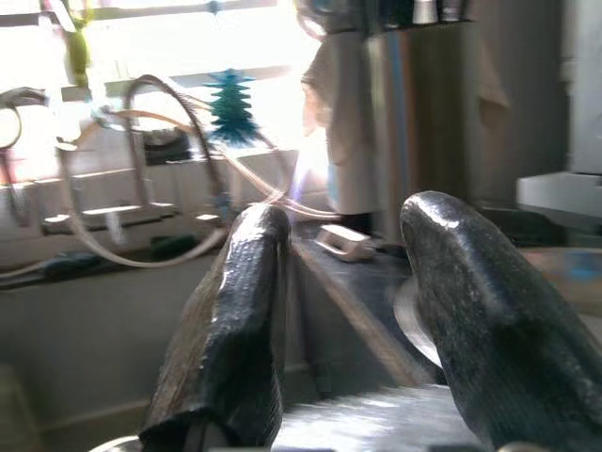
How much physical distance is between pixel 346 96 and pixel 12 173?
0.493m

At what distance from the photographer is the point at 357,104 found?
18.20 inches

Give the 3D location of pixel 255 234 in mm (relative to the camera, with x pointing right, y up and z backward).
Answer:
(-9, -3, -73)

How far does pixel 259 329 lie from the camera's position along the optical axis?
0.056 m

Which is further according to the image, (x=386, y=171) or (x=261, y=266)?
(x=386, y=171)

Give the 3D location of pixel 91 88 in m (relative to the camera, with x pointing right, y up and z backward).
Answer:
(-0.272, 0.174, -0.491)

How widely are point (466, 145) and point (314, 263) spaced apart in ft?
0.684

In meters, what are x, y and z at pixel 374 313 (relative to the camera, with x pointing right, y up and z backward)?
(0.059, -0.072, -0.293)

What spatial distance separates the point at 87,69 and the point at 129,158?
0.139 metres

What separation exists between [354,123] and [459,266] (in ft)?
1.390

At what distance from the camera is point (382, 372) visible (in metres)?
0.255

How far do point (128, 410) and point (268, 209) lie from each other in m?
0.615

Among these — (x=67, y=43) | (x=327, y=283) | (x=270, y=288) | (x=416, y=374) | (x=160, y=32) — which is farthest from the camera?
(x=160, y=32)

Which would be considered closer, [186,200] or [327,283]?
[327,283]

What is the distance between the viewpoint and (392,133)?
0.396 meters

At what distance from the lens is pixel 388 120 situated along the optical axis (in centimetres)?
39.6

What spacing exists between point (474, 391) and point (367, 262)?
1.137 ft

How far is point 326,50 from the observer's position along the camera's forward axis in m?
0.469

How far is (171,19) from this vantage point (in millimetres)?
577

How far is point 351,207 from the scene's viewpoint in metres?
0.506

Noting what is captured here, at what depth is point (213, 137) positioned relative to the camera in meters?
0.421

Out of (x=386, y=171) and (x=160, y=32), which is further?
(x=160, y=32)

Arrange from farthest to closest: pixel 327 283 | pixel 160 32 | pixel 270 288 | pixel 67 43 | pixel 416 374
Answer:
pixel 160 32 → pixel 67 43 → pixel 327 283 → pixel 416 374 → pixel 270 288
